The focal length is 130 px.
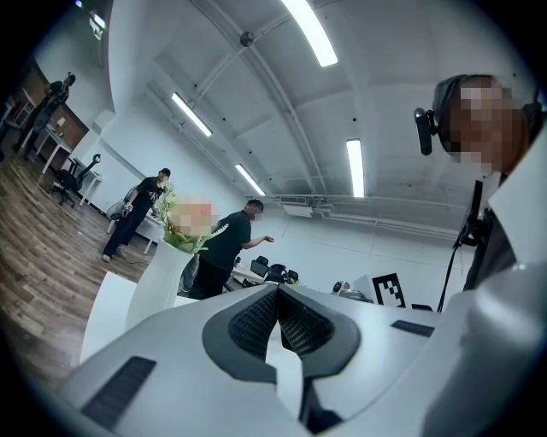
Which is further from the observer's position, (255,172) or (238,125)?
(255,172)

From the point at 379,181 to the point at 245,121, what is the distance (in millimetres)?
3481

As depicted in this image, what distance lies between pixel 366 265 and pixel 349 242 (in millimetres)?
716

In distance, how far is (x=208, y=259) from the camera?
1.271m

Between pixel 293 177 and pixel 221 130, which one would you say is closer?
pixel 221 130

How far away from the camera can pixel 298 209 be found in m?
3.820

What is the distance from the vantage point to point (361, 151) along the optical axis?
4.937 ft

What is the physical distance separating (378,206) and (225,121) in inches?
182.77

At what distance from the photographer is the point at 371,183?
105.84 inches

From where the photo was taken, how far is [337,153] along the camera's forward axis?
8.126 ft

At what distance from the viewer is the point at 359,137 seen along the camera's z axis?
1.970 metres

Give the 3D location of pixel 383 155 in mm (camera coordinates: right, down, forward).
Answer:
(2194, -1320, 2004)

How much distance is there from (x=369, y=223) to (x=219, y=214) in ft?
15.065

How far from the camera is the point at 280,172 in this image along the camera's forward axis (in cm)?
371.0

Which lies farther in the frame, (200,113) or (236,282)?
(236,282)

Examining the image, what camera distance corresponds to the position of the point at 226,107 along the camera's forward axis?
2316 mm

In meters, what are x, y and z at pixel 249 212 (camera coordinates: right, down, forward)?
(-0.323, -0.093, 1.568)
